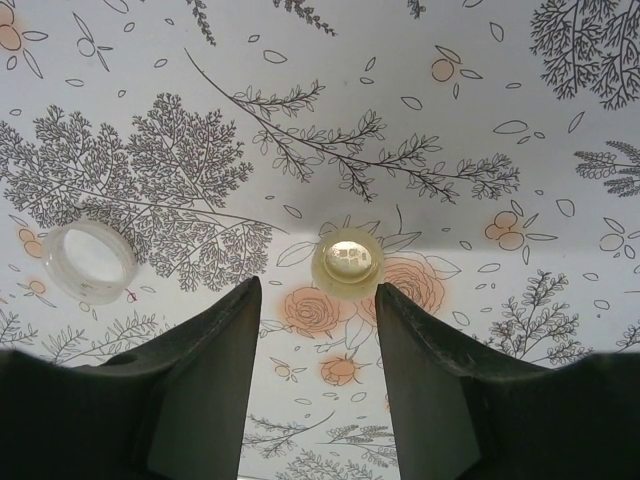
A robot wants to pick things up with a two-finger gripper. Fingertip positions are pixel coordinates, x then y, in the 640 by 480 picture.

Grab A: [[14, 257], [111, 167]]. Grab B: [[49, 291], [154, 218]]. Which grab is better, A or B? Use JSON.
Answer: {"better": "B", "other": "slips"}

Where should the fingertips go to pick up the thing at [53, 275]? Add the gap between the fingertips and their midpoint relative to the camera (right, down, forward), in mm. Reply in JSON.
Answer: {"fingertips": [[44, 203], [143, 305]], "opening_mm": 65, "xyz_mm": [-108, 9, 187]}

